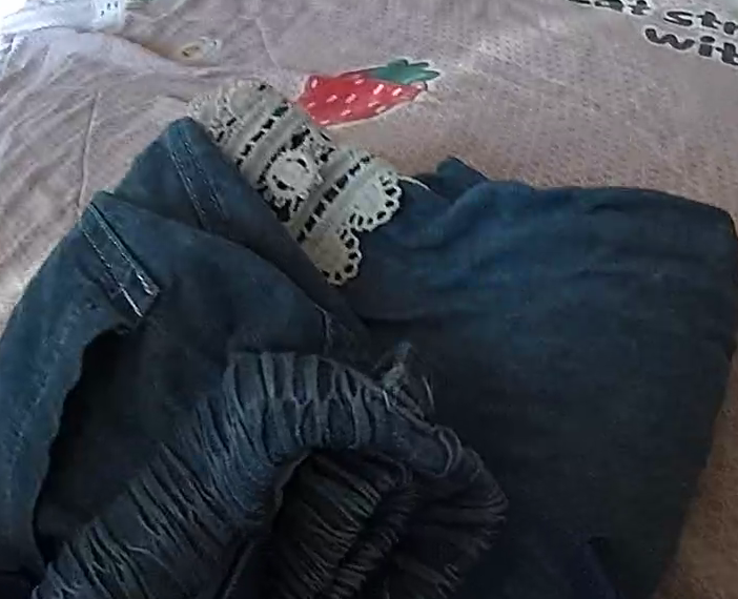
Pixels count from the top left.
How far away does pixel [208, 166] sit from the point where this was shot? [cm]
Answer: About 18.0 cm.
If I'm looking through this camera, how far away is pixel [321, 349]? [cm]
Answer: About 13.7 cm.
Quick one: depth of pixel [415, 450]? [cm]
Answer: About 10.7 cm.
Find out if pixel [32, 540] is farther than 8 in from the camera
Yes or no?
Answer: No.
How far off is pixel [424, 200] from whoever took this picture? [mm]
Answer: About 175 mm.
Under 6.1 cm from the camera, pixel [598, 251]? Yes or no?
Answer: No.
